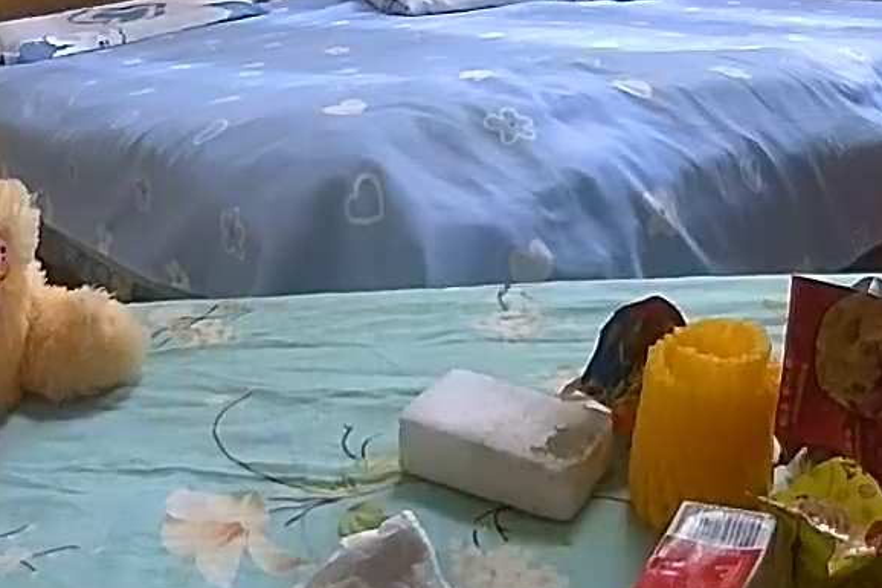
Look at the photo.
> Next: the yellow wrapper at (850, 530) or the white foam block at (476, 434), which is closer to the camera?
The yellow wrapper.
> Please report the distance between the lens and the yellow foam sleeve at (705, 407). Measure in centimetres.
35.1 centimetres.
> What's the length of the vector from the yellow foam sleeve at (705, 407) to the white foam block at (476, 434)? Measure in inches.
3.9 inches.
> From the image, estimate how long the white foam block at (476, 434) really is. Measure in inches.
3.6 inches.
